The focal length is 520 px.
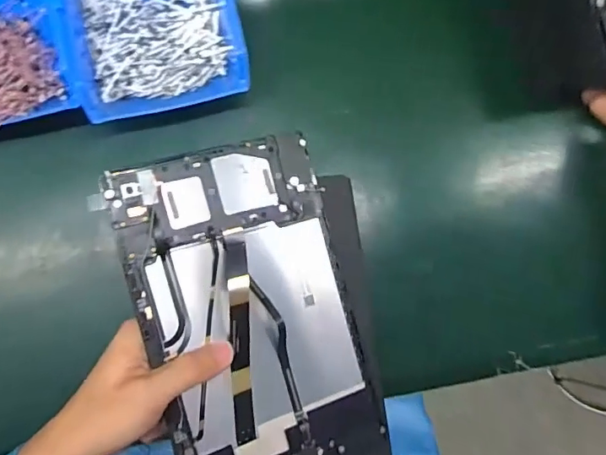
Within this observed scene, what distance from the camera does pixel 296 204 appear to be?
0.379 metres

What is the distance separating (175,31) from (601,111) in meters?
0.357

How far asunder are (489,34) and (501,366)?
28.8cm

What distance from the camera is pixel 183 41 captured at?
414 mm

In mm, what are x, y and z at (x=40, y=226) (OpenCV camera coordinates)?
(-215, -1, 404)

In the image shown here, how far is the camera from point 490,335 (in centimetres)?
44.6

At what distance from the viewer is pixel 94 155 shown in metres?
0.399

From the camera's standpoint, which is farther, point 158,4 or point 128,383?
point 158,4

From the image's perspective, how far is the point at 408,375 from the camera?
1.426 ft

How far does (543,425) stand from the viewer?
3.853ft

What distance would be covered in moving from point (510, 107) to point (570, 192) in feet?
0.292

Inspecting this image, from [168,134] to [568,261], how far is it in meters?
0.356

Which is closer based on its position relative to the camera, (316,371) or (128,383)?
(128,383)

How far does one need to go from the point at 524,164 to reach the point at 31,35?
0.422 meters

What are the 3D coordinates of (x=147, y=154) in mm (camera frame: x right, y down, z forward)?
(-131, -61, 424)

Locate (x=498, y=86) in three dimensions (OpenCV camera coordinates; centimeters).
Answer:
(17.2, -12.5, 47.9)

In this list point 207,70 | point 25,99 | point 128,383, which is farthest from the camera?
point 207,70

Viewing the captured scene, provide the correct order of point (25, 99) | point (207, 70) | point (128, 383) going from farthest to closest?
point (207, 70) → point (25, 99) → point (128, 383)

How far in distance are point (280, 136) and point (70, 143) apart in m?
0.169

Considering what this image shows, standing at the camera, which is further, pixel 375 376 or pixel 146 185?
pixel 375 376

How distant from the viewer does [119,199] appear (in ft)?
1.076

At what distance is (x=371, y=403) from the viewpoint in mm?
389

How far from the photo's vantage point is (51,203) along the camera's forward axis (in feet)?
1.324
